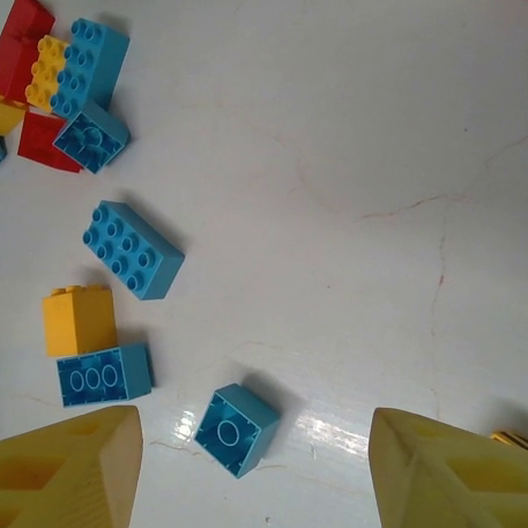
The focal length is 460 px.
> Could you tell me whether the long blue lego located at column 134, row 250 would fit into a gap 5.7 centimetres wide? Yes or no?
Yes.
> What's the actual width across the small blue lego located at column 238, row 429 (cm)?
3.6 centimetres.
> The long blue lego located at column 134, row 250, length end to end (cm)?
6.5 centimetres.
